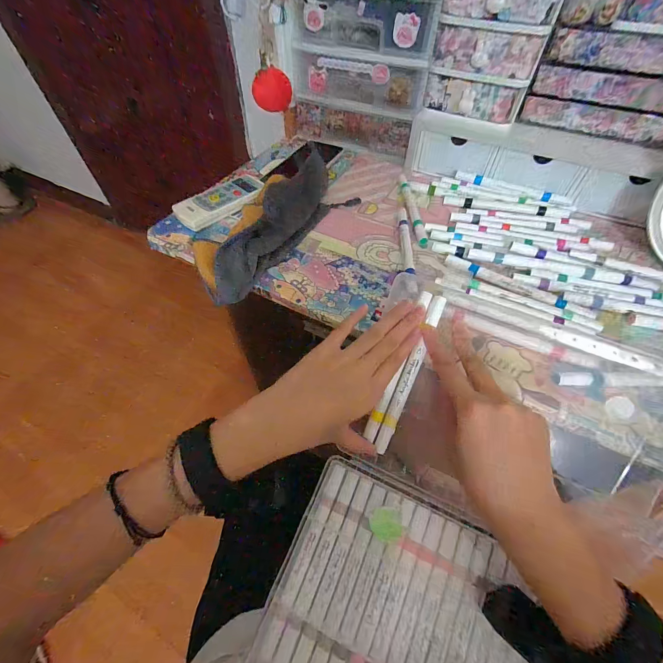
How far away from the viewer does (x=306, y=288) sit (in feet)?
1.203

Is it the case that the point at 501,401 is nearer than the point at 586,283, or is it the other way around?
the point at 501,401

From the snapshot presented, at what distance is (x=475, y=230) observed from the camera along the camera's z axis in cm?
41.6

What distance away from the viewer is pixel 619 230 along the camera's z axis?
43.3cm

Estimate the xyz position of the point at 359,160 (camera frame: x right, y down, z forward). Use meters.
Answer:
(0.049, -0.303, 0.555)

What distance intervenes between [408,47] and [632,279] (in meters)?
0.421

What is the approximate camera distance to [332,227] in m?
0.437

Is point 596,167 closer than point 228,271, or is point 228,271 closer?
point 228,271

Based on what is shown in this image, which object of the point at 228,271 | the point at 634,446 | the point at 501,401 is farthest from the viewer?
the point at 228,271

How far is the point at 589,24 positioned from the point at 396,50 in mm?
228

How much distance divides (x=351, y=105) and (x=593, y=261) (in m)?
0.433

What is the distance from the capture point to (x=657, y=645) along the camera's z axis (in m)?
0.184

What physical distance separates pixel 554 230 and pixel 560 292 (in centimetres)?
12.2

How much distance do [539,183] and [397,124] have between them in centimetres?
23.7

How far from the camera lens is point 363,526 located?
0.298 meters

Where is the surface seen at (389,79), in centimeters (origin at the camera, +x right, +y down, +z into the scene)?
(8.8, -38.3, 47.7)

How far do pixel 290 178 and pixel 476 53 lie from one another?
285 millimetres

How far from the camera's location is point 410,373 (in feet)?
0.990

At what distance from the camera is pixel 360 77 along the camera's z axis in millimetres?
492

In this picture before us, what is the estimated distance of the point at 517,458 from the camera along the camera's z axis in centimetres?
21.7

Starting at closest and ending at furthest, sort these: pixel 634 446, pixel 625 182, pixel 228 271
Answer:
pixel 634 446 < pixel 228 271 < pixel 625 182

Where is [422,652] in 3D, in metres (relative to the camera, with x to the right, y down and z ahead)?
(0.075, 0.266, 0.261)
